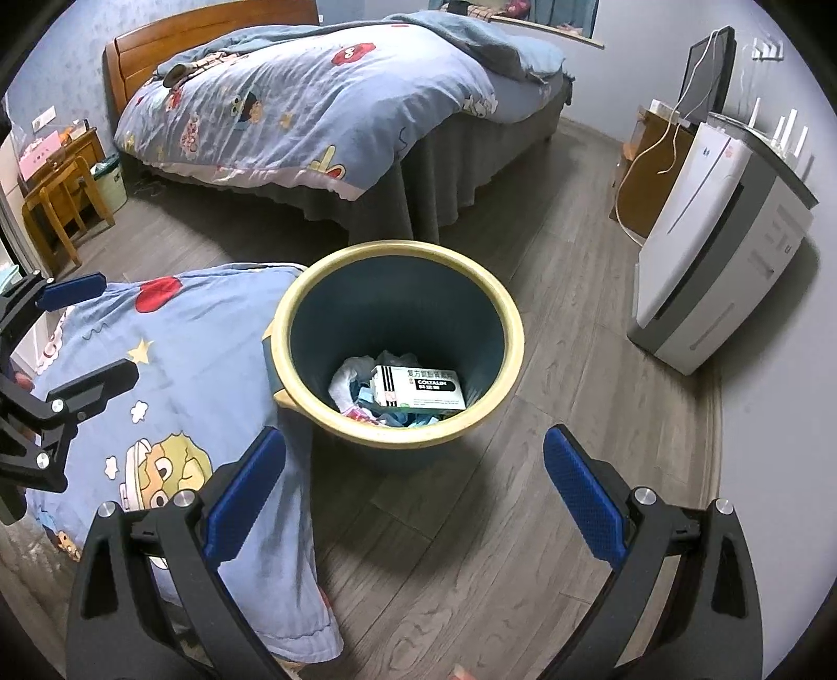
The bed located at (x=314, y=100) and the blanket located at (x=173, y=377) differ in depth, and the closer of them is the blanket.
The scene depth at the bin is 0.502 m.
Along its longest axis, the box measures 0.141 m.
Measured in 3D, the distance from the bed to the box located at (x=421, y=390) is 0.494 m.
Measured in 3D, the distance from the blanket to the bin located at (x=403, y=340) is 0.337 m.
